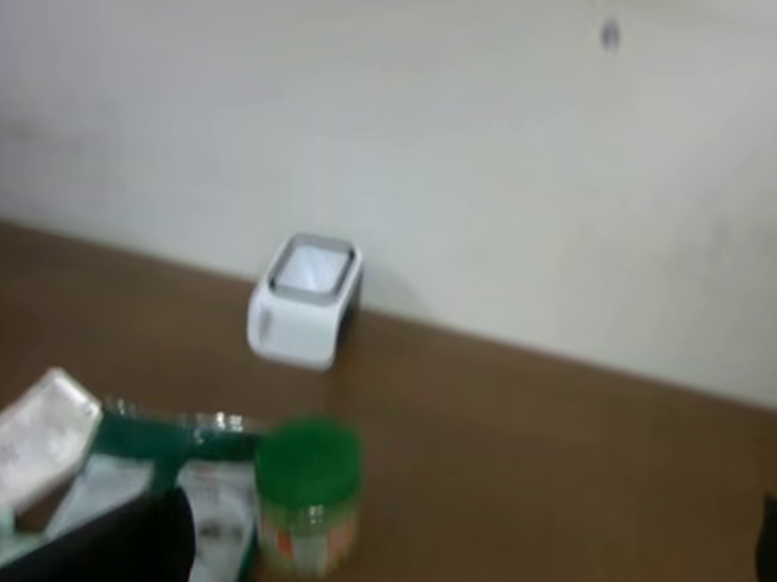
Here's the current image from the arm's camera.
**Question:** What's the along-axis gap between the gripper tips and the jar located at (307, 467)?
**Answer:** 213 millimeters

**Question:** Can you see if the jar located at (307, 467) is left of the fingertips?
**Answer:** yes

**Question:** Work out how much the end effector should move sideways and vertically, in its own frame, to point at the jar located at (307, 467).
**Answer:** left by 97 millimeters / down by 161 millimeters

